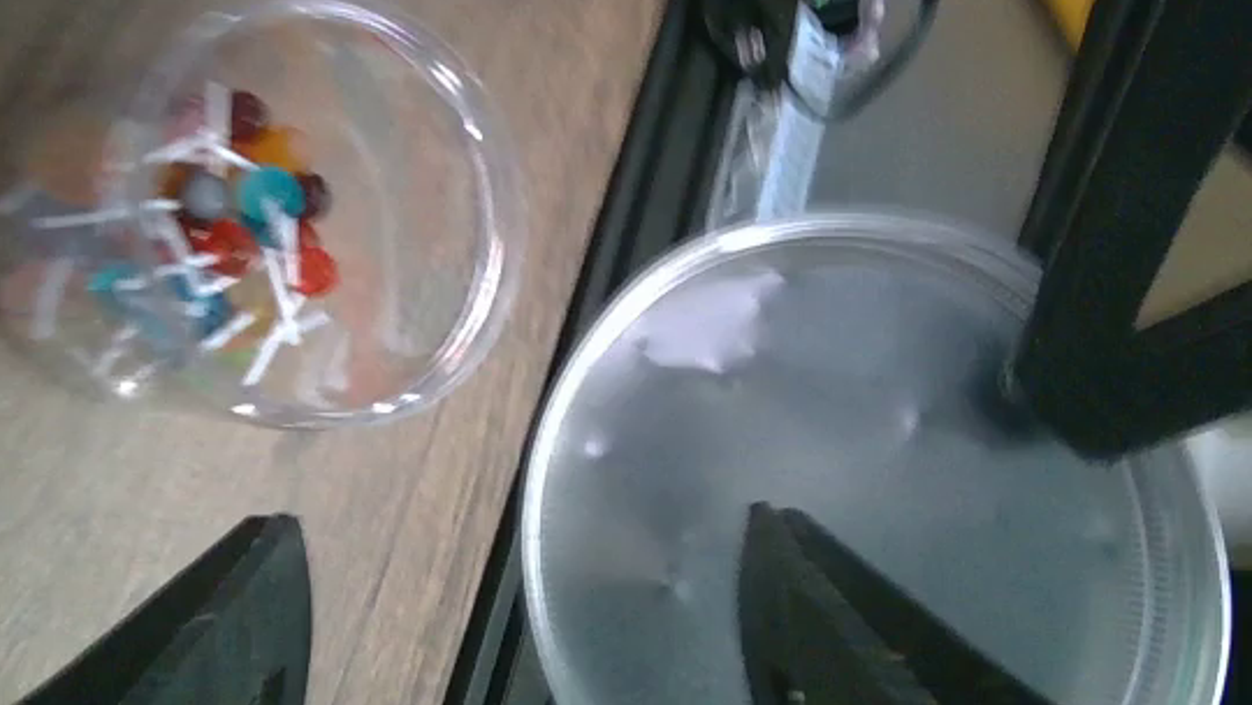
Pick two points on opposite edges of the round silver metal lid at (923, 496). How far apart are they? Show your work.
Real size ≈ 9.0 cm
Endpoints: (524, 500), (1201, 494)
Apparent size = √((1201 - 524)² + (500 - 494)²) = 677 px
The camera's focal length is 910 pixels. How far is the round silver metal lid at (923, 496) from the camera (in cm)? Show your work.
Distance from the camera = focal length · real size / apparent size = 910 · 9.0 / 677 = 12.1 cm
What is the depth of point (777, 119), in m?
0.459
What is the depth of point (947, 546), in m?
0.120
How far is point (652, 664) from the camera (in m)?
0.119
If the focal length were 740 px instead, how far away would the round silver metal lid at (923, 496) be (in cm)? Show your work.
Distance from the camera = focal length · real size / apparent size = 740 · 9.0 / 677 = 9.8 cm
